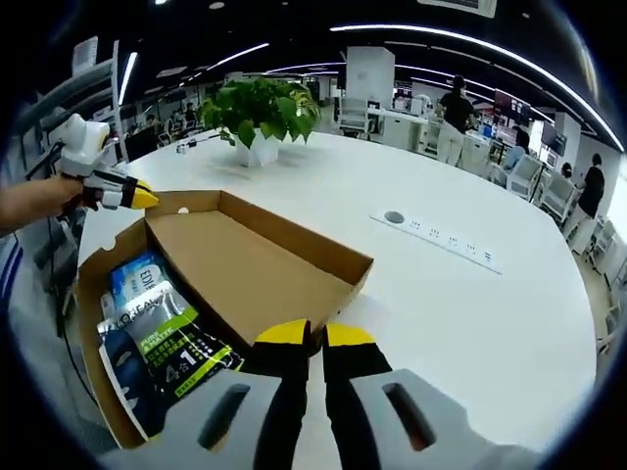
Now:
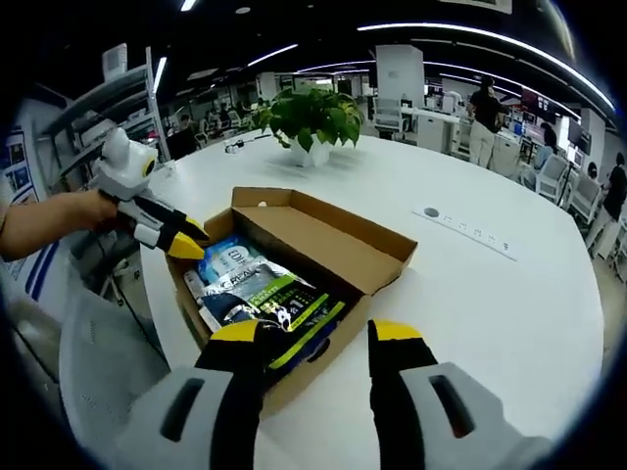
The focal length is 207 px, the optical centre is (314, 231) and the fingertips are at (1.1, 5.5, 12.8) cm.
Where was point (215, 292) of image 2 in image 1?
[111, 327]
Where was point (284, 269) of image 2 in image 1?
[186, 303]
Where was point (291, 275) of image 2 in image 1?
[190, 314]
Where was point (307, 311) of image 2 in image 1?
[200, 370]
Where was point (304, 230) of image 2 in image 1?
[228, 244]
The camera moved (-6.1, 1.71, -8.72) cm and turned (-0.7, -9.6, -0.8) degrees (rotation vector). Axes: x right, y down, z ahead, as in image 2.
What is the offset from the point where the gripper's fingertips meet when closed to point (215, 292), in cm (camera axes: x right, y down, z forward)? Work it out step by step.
In image 1: (111, 327)
Lens distortion: too large to triangulate
Depth ≈ 24.3 cm
Right of the camera ≈ -13.1 cm
Down from the camera ≈ 8.1 cm
Offset = (right, down, depth) − fingertips = (-13.1, 8.1, 24.3) − (1.1, 5.5, 12.8) = (-14.2, 2.6, 11.5) cm
Between the fingers? no
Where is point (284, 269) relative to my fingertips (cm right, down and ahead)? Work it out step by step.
In image 1: (186, 303)
Lens distortion: too large to triangulate
Depth ≈ 28.3 cm
Right of the camera = (x − centre x) × depth / focal length = (284 − 314) × 28.3 / 207 = -4.1 cm
Down from the camera = (y − centre y) × depth / focal length = (269 − 231) × 28.3 / 207 = 5.2 cm
Offset = (right, down, depth) − fingertips = (-4.1, 5.2, 28.3) − (1.1, 5.5, 12.8) = (-5.2, -0.3, 15.5) cm
Between the fingers? no
